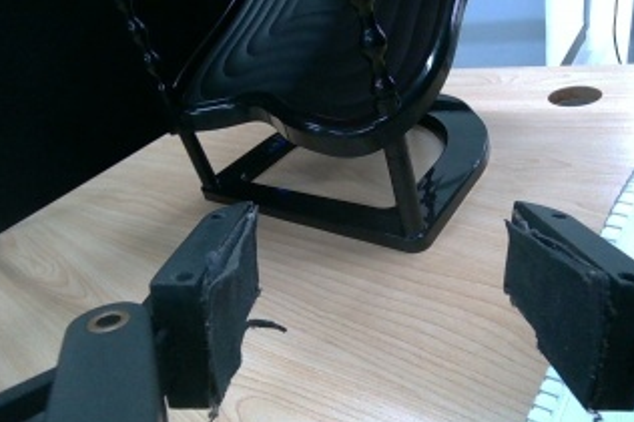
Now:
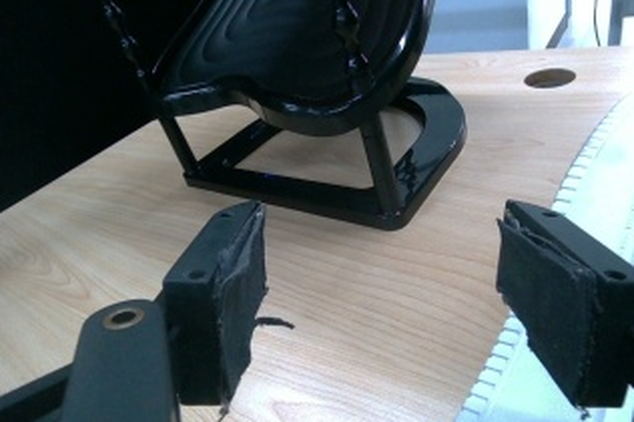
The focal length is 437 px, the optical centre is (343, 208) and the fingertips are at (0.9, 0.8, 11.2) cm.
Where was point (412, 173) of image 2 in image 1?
[433, 193]
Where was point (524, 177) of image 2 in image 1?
[551, 200]
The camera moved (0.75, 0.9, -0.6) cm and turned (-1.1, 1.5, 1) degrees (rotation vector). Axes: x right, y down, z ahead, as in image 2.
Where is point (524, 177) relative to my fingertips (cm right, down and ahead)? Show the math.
Same point in image 1: (551, 200)
Lens distortion: small
Without the rotation = (551, 200) rotated by (1.1, -1.5, -1) degrees = (537, 188)
Disparity in x = 537 − 524 = 13 px
Pixels from centre = 537 − 343 = 194 px
Depth = (focal length × move right − pixels from centre × move ahead) ÷ disparity = (437 × 0.75 − 194 × (-0.6)) ÷ 13 = (327.75 − (-116.4)) ÷ 13 = 444.15 ÷ 13 = 34.2 cm
Right of the camera = (x − centre x) × depth ÷ focal length = (524 − 343) × 34.2 ÷ 437 = 14.2 cm
Down from the camera = (y − centre y) × depth ÷ focal length = (177 − 208) × 34.2 ÷ 437 = -2.4 cm
Offset = (right, down, depth) − fingertips = (14.2, -2.4, 34.2) − (0.9, 0.8, 11.2) = (13.3, -3.2, 23.0) cm
If I closed now, would that point be between the fingertips? no
